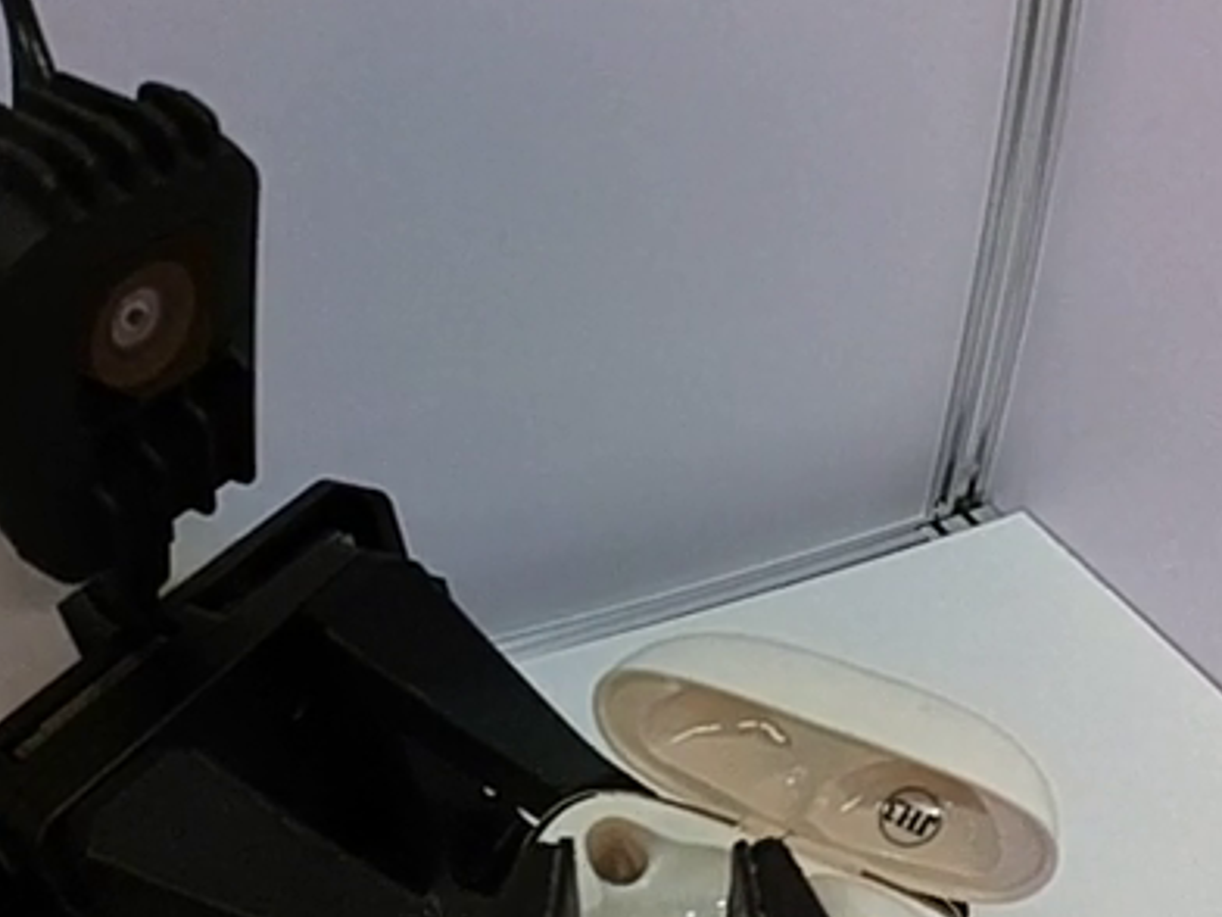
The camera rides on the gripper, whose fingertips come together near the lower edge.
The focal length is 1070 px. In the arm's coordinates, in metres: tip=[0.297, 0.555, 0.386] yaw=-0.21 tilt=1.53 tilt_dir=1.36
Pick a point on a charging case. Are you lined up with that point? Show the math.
Charging case: at (908, 809)
Where the gripper would land if lowered straight down: (652, 911)
Error right in the picture ≈ 0.028 m
Error up in the picture ≈ 0.010 m
Picture right, in the arm's axes = (cos(yaw), sin(yaw)) = (cos(-0.21), sin(-0.21)) = (0.978, -0.208)
Picture up, in the arm's axes = (-sin(yaw), cos(yaw)) = (0.208, 0.978)
Move = error right · picture right + error up · picture up = 0.028 · (0.978, -0.208) + 0.010 · (0.208, 0.978) = (0.029, 0.004) m
Goal = tip + move = (0.297, 0.555) + (0.029, 0.004) = (0.326, 0.559) m
Distance to move = √(0.029² + 0.004²) = 0.029 m
Lined up (within 0.02 m)? 0.029 ≥ 0.02, so no
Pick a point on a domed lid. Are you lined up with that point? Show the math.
Domed lid: at (777, 737)
Where the gripper would land if lowered straight down: (652, 911)
Error right in the picture ≈ 0.013 m
Error up in the picture ≈ 0.019 m
Picture right, in the arm's axes = (cos(yaw), sin(yaw)) = (cos(-0.21), sin(-0.21)) = (0.978, -0.208)
Picture up, in the arm's axes = (-sin(yaw), cos(yaw)) = (0.208, 0.978)
Move = error right · picture right + error up · picture up = 0.013 · (0.978, -0.208) + 0.019 · (0.208, 0.978) = (0.017, 0.016) m
Goal = tip + move = (0.297, 0.555) + (0.017, 0.016) = (0.314, 0.571) m
Distance to move = √(0.017² + 0.016²) = 0.023 m
Lined up (within 0.02 m)? 0.023 ≥ 0.02, so no
